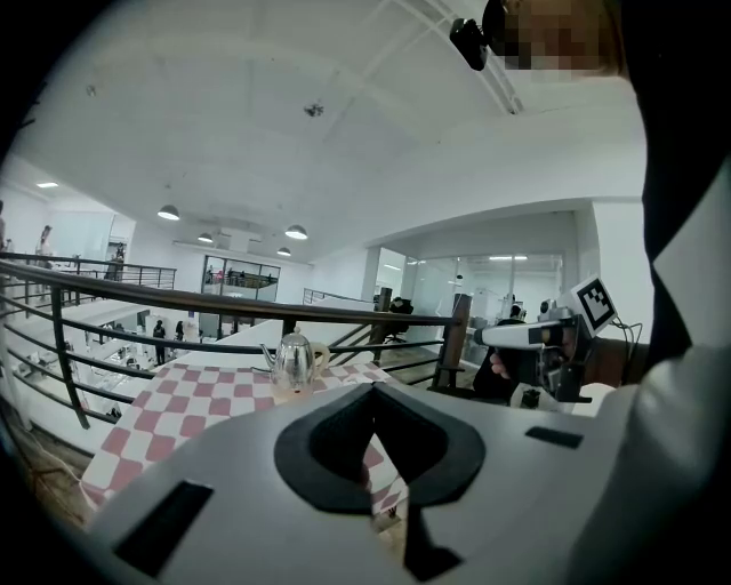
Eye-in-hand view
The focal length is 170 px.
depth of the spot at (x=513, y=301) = 2.79 m
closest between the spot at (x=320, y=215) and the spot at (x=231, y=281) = the spot at (x=320, y=215)
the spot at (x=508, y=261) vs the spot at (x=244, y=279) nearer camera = the spot at (x=508, y=261)
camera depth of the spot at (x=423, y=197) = 2.18 m
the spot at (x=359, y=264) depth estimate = 3.95 m
